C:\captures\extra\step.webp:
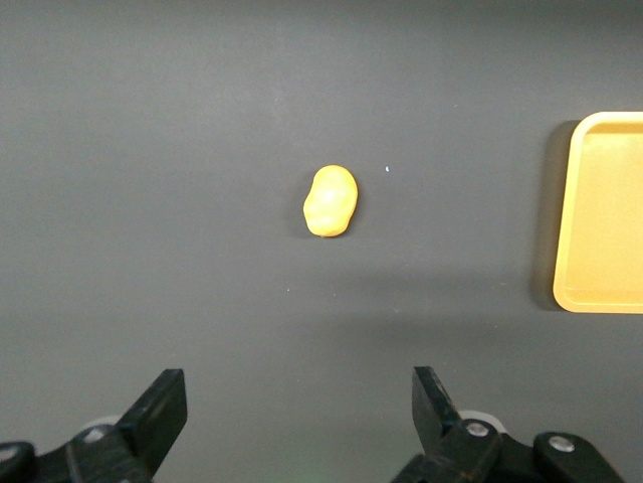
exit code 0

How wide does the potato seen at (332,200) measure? Approximately 65 millimeters
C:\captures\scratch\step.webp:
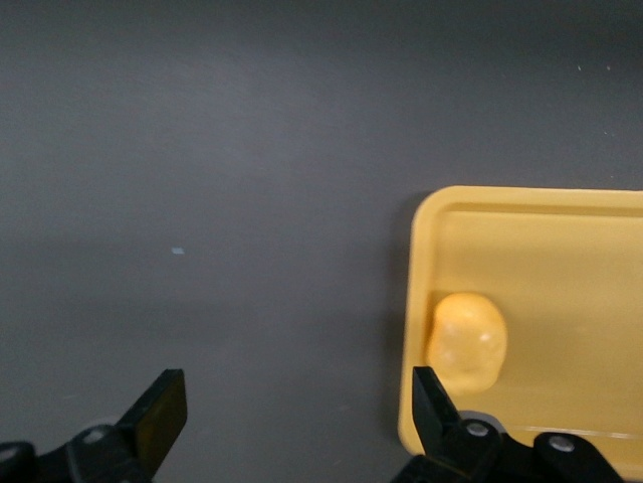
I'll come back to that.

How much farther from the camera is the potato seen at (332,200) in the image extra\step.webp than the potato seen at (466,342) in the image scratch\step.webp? 172 millimeters
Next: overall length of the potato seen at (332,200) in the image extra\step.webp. Approximately 94 millimeters
